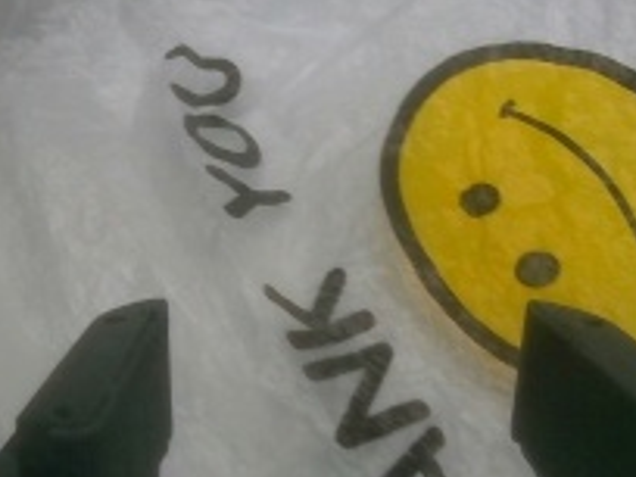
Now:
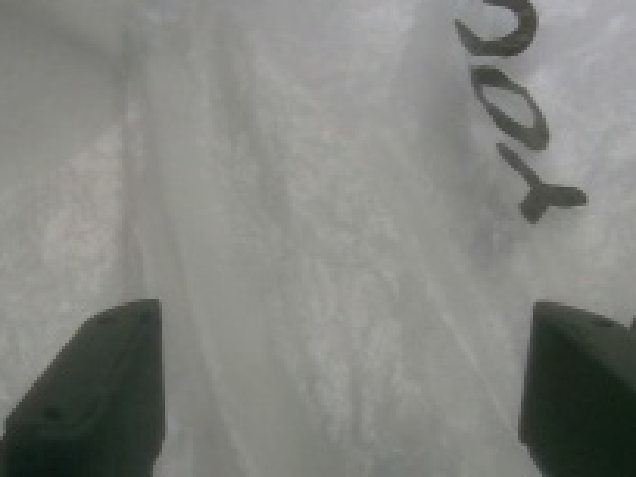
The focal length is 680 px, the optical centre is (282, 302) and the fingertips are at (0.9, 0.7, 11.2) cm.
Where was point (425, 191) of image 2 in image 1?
[154, 207]
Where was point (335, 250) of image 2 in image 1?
[84, 260]
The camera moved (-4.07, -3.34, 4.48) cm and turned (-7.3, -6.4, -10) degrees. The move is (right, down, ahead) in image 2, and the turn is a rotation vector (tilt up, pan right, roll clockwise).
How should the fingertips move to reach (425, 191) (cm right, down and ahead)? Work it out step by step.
Match in image 1: (154, 207)
Lens distortion: small
Without the rotation = (154, 207) rotated by (7.3, 6.4, 10) degrees = (255, 104)
Parallax in x = 255 − 425 = -170 px
Pixels from centre = 255 − 282 = -27 px
Depth = (focal length × move right − pixels from centre × move ahead) ÷ parallax = (680 × (-4.07) − (-27) × 4.48) ÷ (-170) = (-2767.6 − (-120.96)) ÷ (-170) = -2646.64 ÷ (-170) = 15.6 cm
Right of the camera = (x − centre x) × depth ÷ focal length = (425 − 282) × 15.6 ÷ 680 = 3.3 cm
Down from the camera = (y − centre y) × depth ÷ focal length = (191 − 302) × 15.6 ÷ 680 = -2.5 cm
Offset = (right, down, depth) − fingertips = (3.3, -2.5, 15.6) − (0.9, 0.7, 11.2) = (2.4, -3.2, 4.4) cm
Is that point where the fingertips would close? no
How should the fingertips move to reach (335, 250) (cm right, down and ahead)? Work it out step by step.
Match in image 1: (84, 260)
Lens distortion: small
Without the rotation = (84, 260) rotated by (7.3, 6.4, 10) degrees = (179, 147)
Parallax in x = 179 − 335 = -156 px
Pixels from centre = 179 − 282 = -103 px
Depth = (focal length × move right − pixels from centre × move ahead) ÷ parallax = (680 × (-4.07) − (-103) × 4.48) ÷ (-156) = (-2767.6 − (-461.44)) ÷ (-156) = -2306.16 ÷ (-156) = 14.8 cm
Right of the camera = (x − centre x) × depth ÷ focal length = (335 − 282) × 14.8 ÷ 680 = 1.2 cm
Down from the camera = (y − centre y) × depth ÷ focal length = (250 − 302) × 14.8 ÷ 680 = -1.1 cm
Offset = (right, down, depth) − fingertips = (1.2, -1.1, 14.8) − (0.9, 0.7, 11.2) = (0.3, -1.8, 3.6) cm
Is that point where the fingertips would close? no
